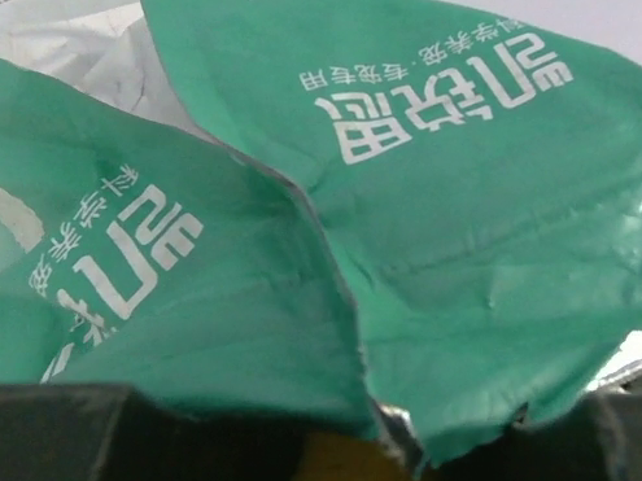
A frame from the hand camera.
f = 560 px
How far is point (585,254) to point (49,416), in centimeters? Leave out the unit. 6.3
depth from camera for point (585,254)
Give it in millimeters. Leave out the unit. 71
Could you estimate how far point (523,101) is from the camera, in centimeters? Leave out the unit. 8.7
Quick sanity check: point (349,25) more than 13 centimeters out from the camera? no
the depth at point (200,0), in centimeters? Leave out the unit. 10.9
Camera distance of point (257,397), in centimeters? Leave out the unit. 6.7
